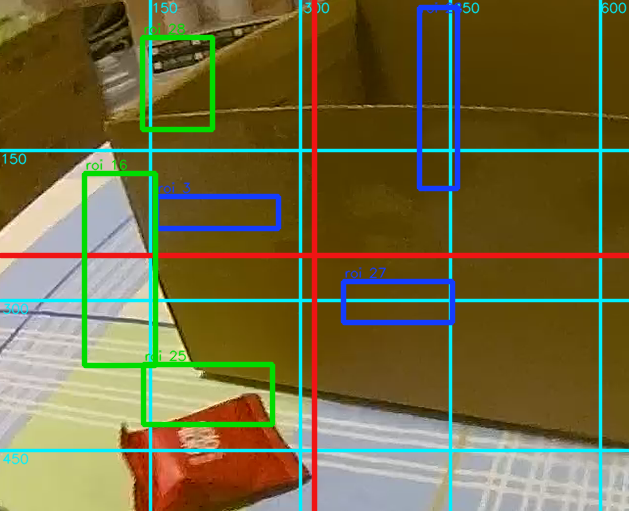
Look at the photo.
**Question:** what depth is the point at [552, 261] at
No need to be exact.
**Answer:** It's roughly 8 inches from the lens.

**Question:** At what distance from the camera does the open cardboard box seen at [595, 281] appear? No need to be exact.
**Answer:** 8 inches, roughly.

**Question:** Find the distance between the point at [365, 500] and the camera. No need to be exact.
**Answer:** Roughly 10 inches.

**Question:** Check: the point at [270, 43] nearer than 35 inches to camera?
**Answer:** yes

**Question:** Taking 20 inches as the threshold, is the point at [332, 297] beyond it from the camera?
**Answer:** no

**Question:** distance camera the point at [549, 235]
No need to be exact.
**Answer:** The camera is 8 inches from the point at [549, 235].

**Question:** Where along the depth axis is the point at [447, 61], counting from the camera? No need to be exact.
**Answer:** It's 17 inches away.

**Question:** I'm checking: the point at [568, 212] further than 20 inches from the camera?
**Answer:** no

